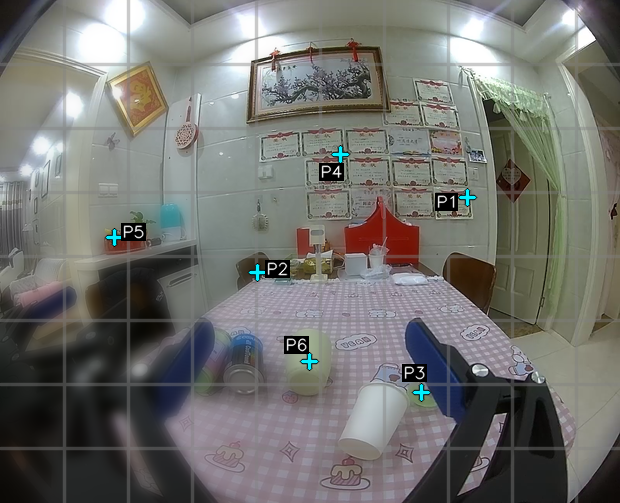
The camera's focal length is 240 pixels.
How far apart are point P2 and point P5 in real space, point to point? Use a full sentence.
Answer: The straight-line distance between point P2 and point P5 is 0.87 meters.
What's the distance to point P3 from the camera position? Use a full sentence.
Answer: Point P3 has a depth from the camera of 0.29 meters.
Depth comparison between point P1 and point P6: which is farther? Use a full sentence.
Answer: Between point P1 and point P6, the one lying at greater depth is point P1.
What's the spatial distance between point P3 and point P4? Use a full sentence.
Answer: The real-world distance between point P3 and point P4 is approximately 1.39 meters.
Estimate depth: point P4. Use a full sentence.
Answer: Measured from the camera, point P4 is 1.41 meters away.
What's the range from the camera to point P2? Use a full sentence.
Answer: In camera coordinates, point P2 has a depth of 1.23 meters.
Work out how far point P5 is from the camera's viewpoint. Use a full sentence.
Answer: From the viewpoint of this photo, point P5 is 1.02 meters away.
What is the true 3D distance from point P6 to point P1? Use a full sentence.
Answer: The vector from point P6 to point P1 has a length of 1.51 meters.
